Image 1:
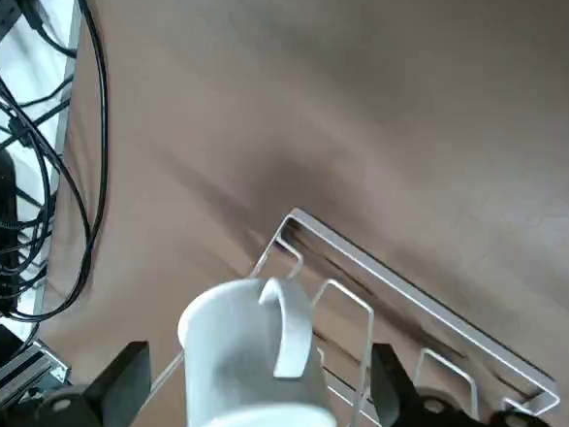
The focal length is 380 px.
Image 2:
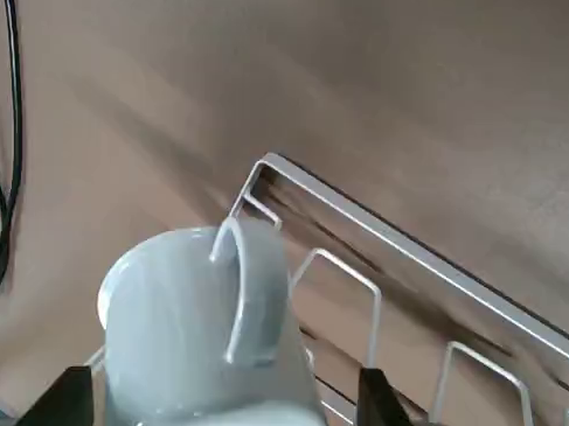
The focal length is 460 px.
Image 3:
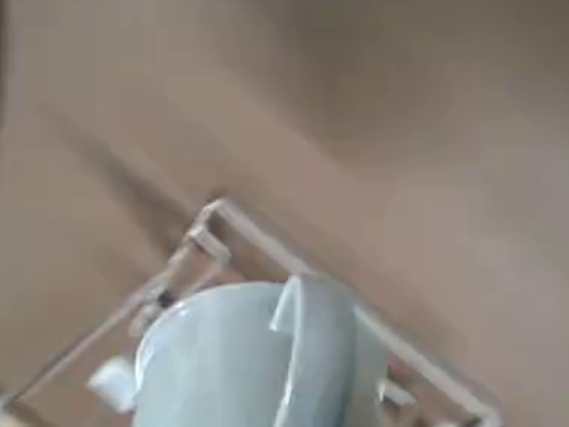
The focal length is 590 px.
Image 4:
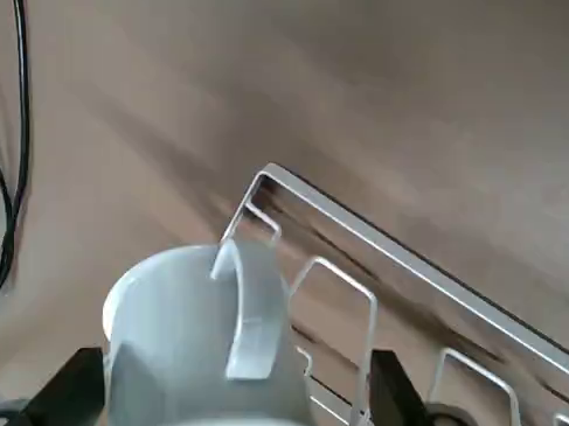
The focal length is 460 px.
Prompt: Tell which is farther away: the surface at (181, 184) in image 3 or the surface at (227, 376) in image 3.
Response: surface at (181, 184) in image 3

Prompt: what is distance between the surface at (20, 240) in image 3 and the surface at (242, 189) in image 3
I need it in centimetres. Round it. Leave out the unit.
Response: 18

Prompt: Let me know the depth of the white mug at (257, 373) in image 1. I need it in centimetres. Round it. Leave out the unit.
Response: 15

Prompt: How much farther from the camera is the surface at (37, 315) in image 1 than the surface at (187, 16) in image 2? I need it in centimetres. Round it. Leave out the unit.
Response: 24

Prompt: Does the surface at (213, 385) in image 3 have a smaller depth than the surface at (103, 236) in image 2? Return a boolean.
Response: True

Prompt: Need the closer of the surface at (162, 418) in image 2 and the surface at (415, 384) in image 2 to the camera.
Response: surface at (162, 418) in image 2

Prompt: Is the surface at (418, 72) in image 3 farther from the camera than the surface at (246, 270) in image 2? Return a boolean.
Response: True

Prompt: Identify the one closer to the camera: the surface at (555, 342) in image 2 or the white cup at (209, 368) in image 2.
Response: white cup at (209, 368) in image 2

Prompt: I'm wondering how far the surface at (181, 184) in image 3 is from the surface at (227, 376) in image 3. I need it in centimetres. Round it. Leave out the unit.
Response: 26

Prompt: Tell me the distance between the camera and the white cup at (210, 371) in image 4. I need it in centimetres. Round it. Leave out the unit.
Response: 12

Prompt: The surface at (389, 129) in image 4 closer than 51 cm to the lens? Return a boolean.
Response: True

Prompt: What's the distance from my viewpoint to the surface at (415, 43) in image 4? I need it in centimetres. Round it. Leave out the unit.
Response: 20

